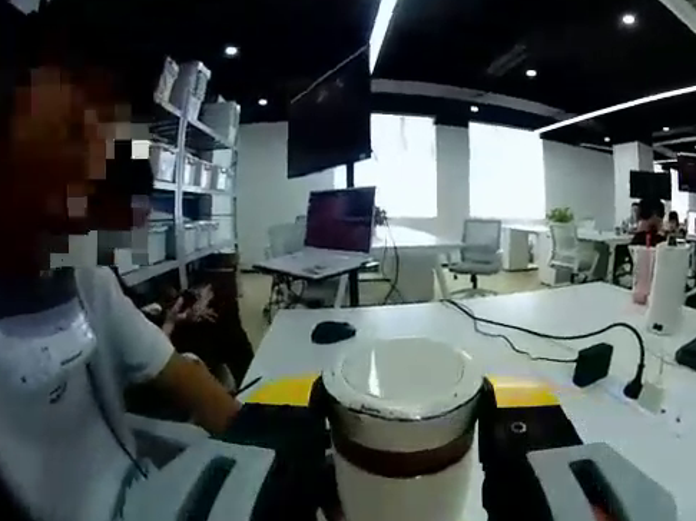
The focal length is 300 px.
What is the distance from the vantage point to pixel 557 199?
4.672 meters

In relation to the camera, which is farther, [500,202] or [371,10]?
[500,202]

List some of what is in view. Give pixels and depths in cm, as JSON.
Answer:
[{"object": "cup lid", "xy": [401, 404], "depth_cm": 8.4}]

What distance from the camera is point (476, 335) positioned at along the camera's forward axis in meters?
0.617

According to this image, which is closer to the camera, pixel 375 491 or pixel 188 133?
pixel 375 491

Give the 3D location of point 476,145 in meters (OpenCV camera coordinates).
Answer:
(2.204, -2.032, 4.685)

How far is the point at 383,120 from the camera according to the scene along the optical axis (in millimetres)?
4521

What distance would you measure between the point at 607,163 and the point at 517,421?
7.417 meters

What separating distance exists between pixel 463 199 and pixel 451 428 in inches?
202.65

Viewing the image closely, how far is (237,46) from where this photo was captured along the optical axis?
8.849 ft

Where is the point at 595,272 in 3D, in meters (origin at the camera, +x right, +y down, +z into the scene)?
(2.784, 0.187, 2.606)

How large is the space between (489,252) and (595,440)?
10.184ft

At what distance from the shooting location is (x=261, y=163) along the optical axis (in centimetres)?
463.6

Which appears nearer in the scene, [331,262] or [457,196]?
[331,262]

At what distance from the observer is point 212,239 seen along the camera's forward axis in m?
2.852

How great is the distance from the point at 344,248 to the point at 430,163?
4109 mm

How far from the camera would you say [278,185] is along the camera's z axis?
15.355 ft

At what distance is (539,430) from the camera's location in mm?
62
